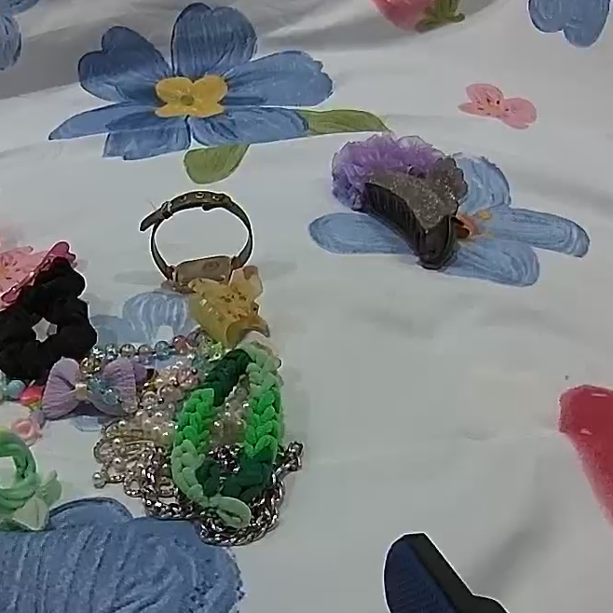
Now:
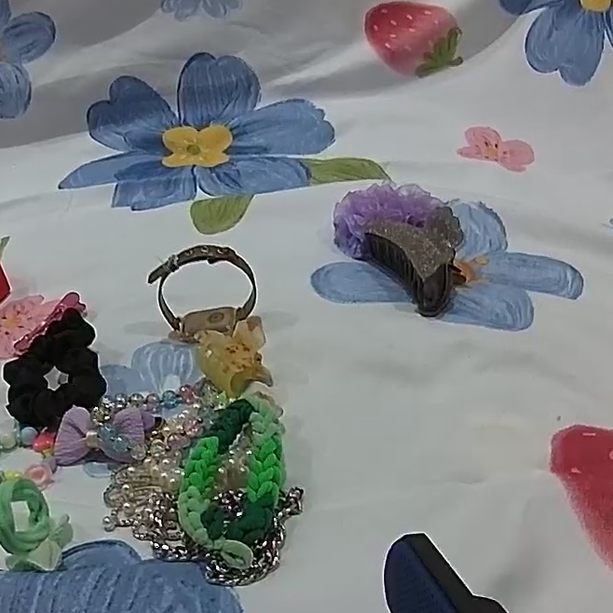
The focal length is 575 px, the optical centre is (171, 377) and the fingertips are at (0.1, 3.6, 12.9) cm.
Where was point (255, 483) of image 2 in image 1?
[253, 437]
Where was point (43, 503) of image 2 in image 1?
[29, 459]
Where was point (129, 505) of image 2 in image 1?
[119, 460]
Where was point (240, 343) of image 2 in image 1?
[236, 292]
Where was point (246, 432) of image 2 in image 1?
[243, 384]
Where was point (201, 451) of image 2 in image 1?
[196, 403]
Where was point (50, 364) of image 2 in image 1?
[38, 315]
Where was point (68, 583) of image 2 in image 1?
[55, 544]
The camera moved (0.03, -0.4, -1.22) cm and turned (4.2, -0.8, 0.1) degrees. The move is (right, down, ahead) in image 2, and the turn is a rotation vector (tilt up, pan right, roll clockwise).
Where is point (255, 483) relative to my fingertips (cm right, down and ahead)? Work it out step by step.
Same point in image 1: (253, 437)
Lens distortion: small
With the camera's turn undone = (253, 437) rotated by (-4.2, 0.8, -0.1) degrees = (262, 480)
Shift in x = 262 - 255 = 7 px, too small to triangulate
Estimated depth ≈ 22.7 cm
Right of the camera = (x - centre x) × depth / focal length = (255 - 171) × 22.7 / 575 = 3.3 cm
Down from the camera = (y - centre y) × depth / focal length = (483 - 377) × 22.7 / 575 = 4.2 cm
From the fingertips = (right, down, depth) - fingertips = (3.3, 4.2, 22.7) - (0.1, 3.6, 12.9) = (3.2, 0.6, 9.8) cm
Is that point where the fingertips would close? no
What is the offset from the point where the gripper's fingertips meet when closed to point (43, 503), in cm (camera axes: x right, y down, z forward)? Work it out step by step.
Same point in image 1: (29, 459)
Lens distortion: small
With the camera's turn undone = (29, 459) rotated by (-4.2, 0.8, -0.1) degrees = (36, 502)
Shift in x = 36 - 43 = -7 px, too small to triangulate
Estimated depth ≈ 22.5 cm
Right of the camera ≈ -5.2 cm
Down from the camera ≈ 5.1 cm
From the fingertips = (right, down, depth) - fingertips = (-5.2, 5.1, 22.5) - (0.1, 3.6, 12.9) = (-5.3, 1.5, 9.6) cm
Is that point where the fingertips would close? no
